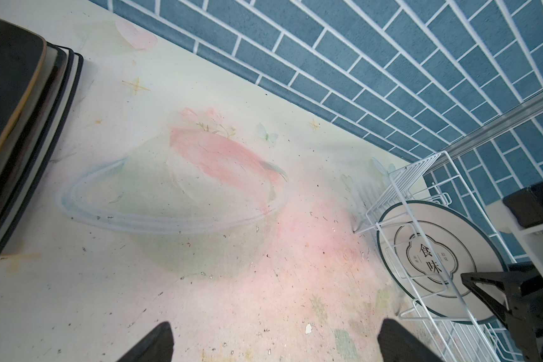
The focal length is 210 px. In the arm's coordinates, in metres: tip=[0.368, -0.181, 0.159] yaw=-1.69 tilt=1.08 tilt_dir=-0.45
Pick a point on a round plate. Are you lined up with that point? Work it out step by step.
Round plate: pixel (465, 250)
Where the gripper would land if lowered vertically: (191, 335)
Offset right in the picture ~ 0.301 m
Offset up in the picture ~ 0.088 m
Picture right, in the arm's axes = (cos(yaw), sin(yaw)) = (cos(-1.69), sin(-1.69)) = (-0.119, -0.993)
Picture up, in the arm's axes = (-sin(yaw), cos(yaw)) = (0.993, -0.119)
Move = offset right * picture right + offset up * picture up = 0.301 * (-0.119, -0.993) + 0.088 * (0.993, -0.119) = (0.052, -0.309) m
Target = tip + move = (0.368, -0.181) + (0.052, -0.309) = (0.420, -0.490) m
Length of the move = sqrt(0.052**2 + (-0.309)**2) = 0.313 m
Lined up (within 0.02 m)? 0.313 >= 0.02, so no
